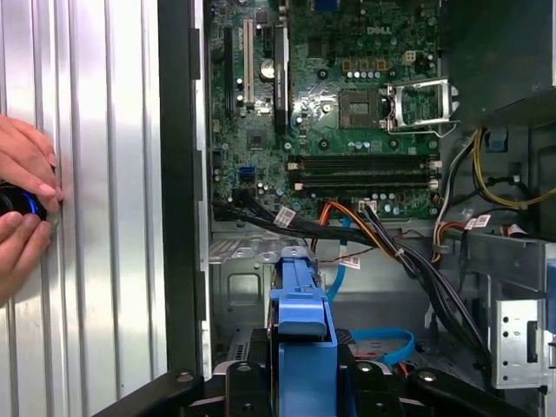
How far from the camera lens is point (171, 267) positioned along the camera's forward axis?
0.213 meters

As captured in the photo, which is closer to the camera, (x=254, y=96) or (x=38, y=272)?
(x=254, y=96)

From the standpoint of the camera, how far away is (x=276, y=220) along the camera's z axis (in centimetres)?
30.5

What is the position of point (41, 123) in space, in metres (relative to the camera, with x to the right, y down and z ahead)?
(-0.265, -0.100, 0.385)

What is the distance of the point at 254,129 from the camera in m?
0.367

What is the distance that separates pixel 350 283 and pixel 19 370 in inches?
15.40

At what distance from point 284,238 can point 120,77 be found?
259mm

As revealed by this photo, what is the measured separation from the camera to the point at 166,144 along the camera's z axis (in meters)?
0.211

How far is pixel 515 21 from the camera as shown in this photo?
10.40 inches

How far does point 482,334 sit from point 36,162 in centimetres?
44.6

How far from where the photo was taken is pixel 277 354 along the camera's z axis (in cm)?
13.3

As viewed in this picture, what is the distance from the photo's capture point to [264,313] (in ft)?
1.274

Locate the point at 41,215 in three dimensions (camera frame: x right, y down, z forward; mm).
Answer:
(-249, 3, 362)

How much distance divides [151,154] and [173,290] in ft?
0.730

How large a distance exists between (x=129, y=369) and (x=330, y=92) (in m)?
0.384

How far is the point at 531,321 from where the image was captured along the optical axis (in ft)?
0.754

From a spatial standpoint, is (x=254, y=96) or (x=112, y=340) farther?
(x=112, y=340)

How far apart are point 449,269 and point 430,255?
4.9cm

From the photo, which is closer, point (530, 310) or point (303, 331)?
point (303, 331)

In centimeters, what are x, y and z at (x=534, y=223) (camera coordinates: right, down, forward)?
(27.9, 1.2, 36.8)

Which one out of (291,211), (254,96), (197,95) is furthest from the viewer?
(254,96)

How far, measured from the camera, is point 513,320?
230 millimetres

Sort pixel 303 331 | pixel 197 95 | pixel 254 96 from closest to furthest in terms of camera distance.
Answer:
pixel 303 331, pixel 197 95, pixel 254 96
